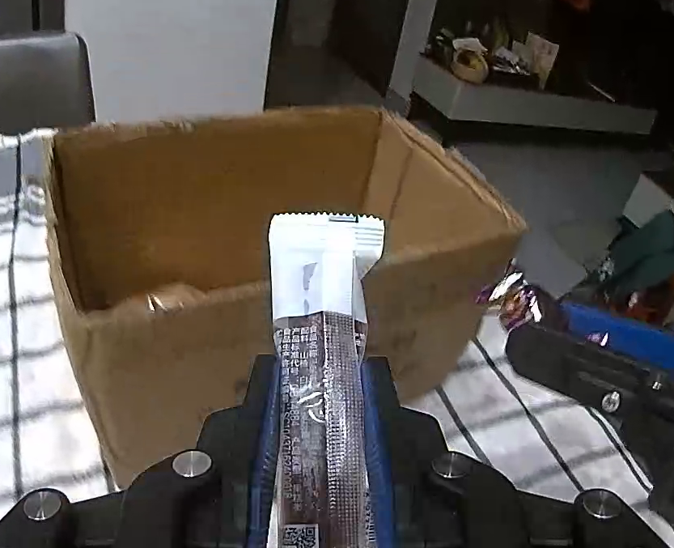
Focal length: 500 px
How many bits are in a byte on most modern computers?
Eight bits

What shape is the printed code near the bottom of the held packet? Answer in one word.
Square

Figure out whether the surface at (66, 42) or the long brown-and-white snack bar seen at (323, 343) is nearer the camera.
long brown-and-white snack bar seen at (323, 343)

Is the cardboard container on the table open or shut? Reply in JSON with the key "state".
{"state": "open"}

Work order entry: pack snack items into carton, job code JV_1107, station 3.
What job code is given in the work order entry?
The job code is JV_1107.

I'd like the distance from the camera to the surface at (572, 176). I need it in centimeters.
251.8

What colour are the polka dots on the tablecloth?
It has dark stripes, not polka dots.

